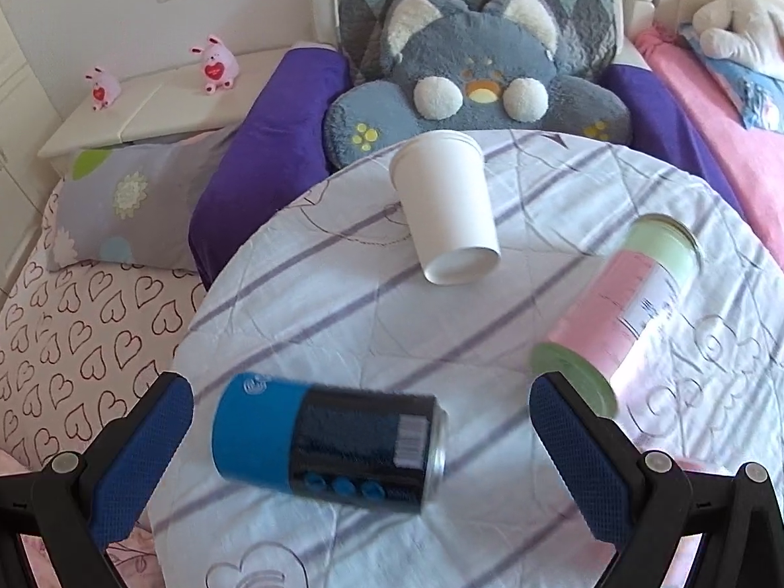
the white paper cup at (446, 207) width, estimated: 59 mm
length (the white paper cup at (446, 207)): 108 mm
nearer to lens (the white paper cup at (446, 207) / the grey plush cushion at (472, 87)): the white paper cup
